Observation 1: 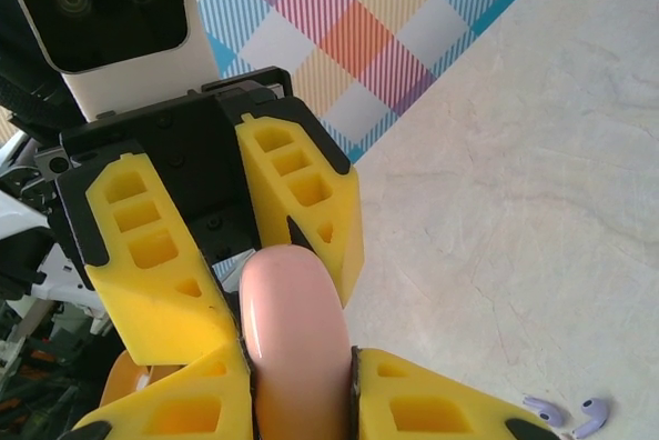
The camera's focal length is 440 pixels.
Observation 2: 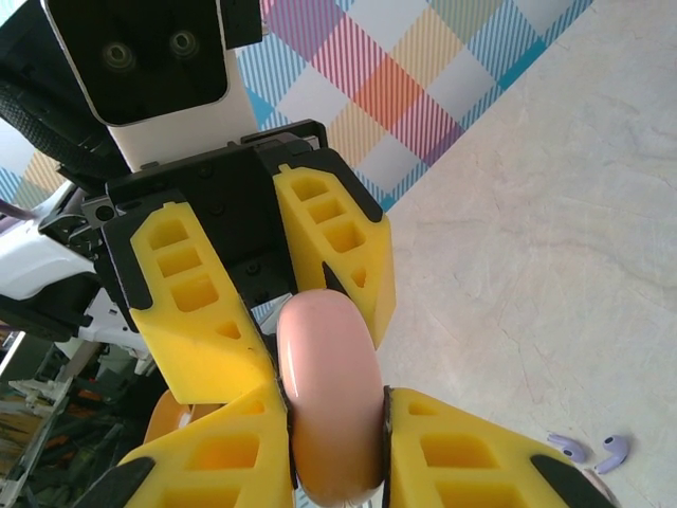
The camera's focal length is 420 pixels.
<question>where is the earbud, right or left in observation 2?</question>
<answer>right</answer>
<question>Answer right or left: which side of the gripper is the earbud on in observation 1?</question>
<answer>right</answer>
